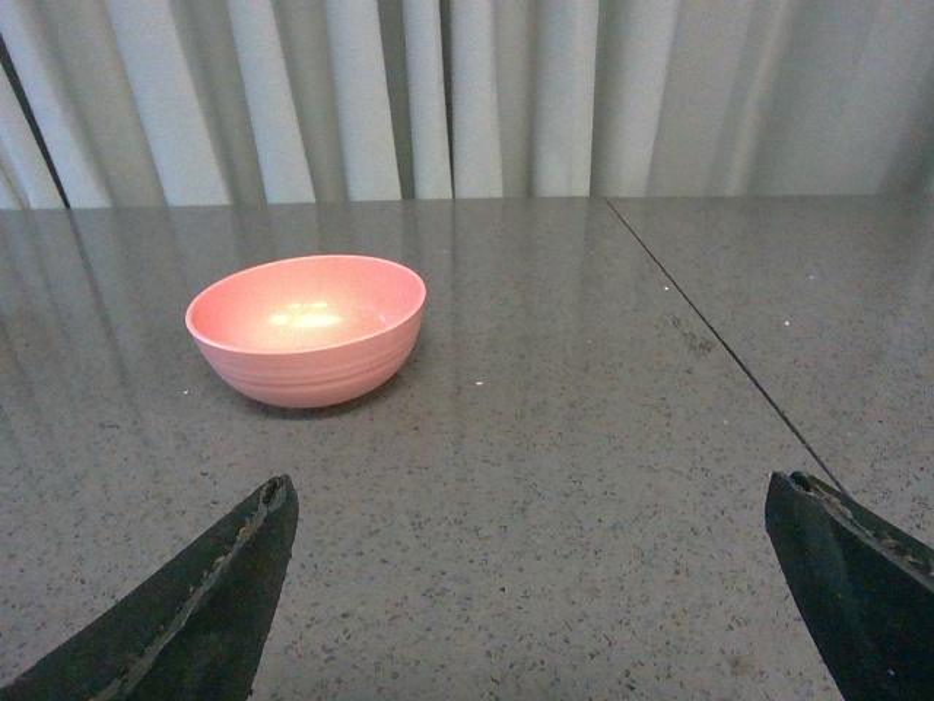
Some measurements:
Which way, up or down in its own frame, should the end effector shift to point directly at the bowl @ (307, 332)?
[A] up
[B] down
[B] down
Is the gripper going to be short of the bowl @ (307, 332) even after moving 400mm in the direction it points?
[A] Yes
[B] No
[B] No
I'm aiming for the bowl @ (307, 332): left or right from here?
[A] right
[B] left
[B] left
